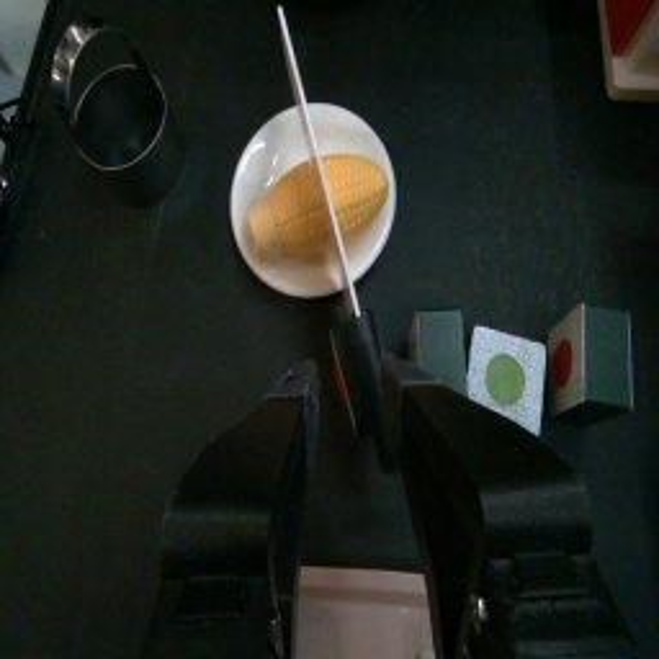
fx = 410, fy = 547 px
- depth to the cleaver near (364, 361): 7.6 inches
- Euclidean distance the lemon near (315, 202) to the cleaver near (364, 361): 2.8 inches
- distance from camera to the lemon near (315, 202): 8.5 inches
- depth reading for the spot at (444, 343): 7.6 inches
